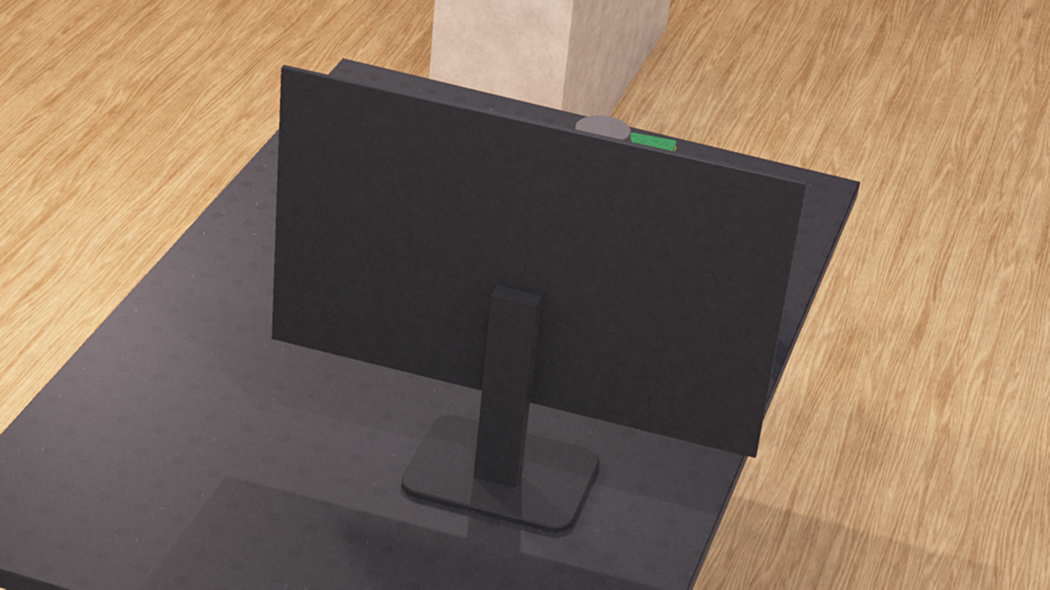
- Depth of the monitor at (527,281) from the viewer? In metres, please.
- 2.66 metres
- Depth of the spot at pixel (583,342) from the viewer? In metres, please.
- 2.68 metres
- Depth of the spot at pixel (434,435) from the viewer? In metres, please.
- 2.87 metres
- Depth of the spot at pixel (611,332) from the viewer? In metres, please.
- 2.66 metres
